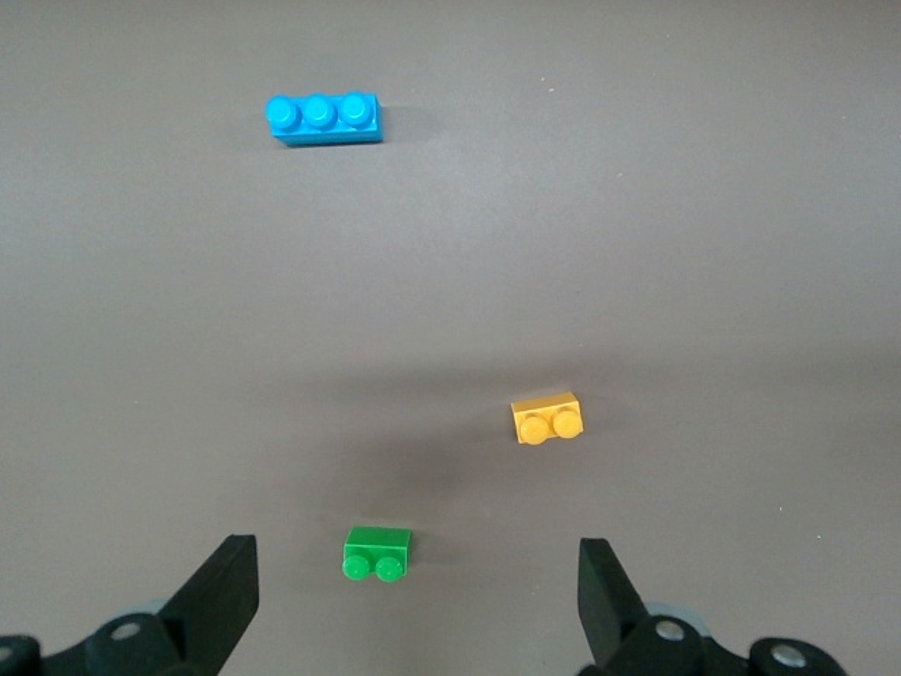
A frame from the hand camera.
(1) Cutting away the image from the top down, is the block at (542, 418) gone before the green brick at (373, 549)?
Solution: Yes.
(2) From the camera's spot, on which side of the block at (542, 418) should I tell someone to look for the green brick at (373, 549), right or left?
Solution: Left.
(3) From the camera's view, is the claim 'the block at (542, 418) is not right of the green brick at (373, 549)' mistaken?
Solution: Yes.
